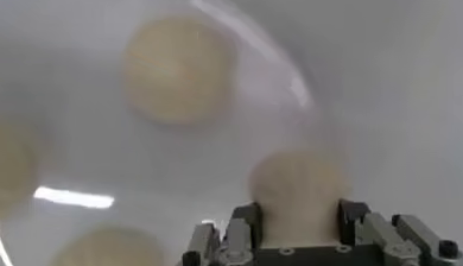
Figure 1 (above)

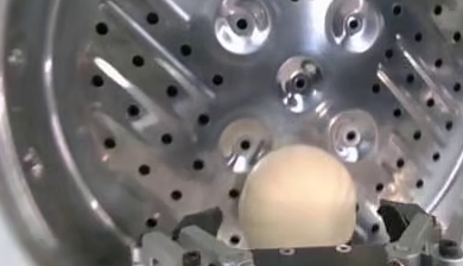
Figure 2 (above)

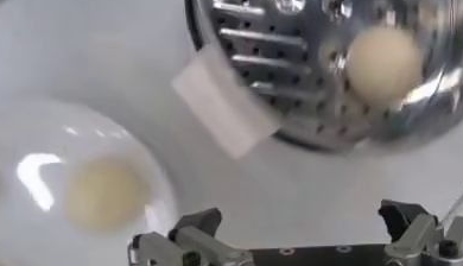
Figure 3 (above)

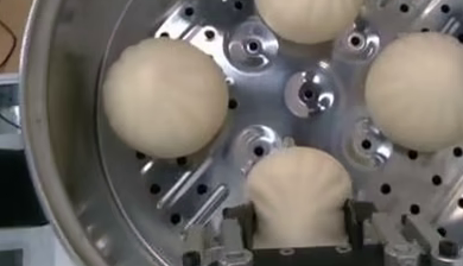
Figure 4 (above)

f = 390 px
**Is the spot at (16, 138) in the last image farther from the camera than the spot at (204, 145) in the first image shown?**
yes

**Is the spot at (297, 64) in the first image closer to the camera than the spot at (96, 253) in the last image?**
no

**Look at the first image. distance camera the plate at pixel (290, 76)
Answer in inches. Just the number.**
12.8

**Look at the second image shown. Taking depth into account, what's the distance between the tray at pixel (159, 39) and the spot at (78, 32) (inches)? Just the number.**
1.6

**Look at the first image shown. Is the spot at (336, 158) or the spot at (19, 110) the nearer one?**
spot at (19, 110)

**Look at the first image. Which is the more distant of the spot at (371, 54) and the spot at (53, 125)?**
spot at (371, 54)

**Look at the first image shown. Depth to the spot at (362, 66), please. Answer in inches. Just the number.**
13.9

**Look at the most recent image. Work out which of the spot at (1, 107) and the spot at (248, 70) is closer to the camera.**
spot at (248, 70)

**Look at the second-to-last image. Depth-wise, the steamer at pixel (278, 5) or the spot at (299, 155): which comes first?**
steamer at pixel (278, 5)

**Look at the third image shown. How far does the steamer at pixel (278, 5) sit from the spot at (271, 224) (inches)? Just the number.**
11.3

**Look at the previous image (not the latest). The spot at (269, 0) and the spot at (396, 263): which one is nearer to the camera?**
spot at (396, 263)

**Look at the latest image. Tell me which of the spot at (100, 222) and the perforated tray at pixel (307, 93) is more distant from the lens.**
perforated tray at pixel (307, 93)

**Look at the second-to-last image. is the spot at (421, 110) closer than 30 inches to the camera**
yes

